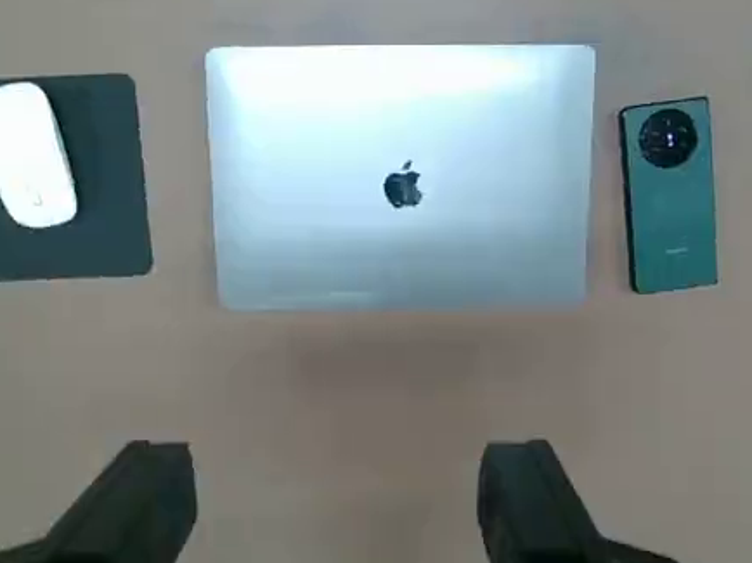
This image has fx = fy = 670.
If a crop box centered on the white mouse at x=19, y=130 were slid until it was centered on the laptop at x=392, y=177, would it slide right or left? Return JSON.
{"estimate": "right"}
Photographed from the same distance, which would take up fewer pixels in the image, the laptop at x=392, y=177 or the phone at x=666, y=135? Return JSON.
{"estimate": "the phone"}
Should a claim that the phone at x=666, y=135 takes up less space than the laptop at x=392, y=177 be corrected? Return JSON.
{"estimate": "no"}
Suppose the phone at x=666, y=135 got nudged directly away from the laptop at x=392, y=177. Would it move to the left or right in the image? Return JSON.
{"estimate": "right"}
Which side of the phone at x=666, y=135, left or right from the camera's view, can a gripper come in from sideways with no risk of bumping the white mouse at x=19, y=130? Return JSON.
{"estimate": "right"}
